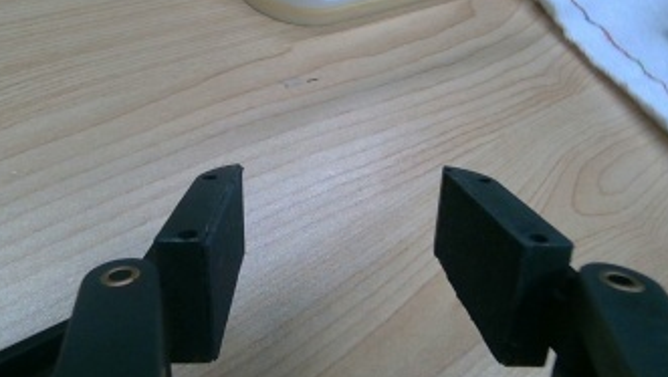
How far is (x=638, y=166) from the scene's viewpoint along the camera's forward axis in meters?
0.219

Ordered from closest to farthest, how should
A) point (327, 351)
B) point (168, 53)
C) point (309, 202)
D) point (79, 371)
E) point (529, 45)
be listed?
point (79, 371)
point (327, 351)
point (309, 202)
point (168, 53)
point (529, 45)

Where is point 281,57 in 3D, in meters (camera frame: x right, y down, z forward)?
(-0.024, -0.059, 0.195)

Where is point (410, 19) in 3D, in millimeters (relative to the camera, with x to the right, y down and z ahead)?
(42, -93, 242)

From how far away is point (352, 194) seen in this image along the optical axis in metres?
0.162

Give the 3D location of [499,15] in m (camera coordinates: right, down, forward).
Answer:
(0.100, -0.106, 0.271)

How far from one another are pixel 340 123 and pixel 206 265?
0.120 meters

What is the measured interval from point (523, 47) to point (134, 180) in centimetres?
22.3

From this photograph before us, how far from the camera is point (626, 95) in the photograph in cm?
25.4

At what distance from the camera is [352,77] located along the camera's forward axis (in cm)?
20.1

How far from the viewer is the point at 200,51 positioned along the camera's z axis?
184mm

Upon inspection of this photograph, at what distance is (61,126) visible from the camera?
144 mm

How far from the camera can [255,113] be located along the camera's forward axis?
17.2cm

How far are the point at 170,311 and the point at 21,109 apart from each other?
0.119 m

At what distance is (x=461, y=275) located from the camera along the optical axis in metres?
0.092

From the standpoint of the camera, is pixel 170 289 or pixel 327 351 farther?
pixel 327 351

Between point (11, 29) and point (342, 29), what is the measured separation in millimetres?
145

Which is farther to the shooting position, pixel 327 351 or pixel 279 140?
pixel 279 140

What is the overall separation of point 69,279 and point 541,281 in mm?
117

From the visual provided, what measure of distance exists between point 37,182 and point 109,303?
9.7 centimetres

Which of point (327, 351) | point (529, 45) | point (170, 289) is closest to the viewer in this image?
point (170, 289)

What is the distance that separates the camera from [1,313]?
0.356ft

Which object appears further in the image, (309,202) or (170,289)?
(309,202)
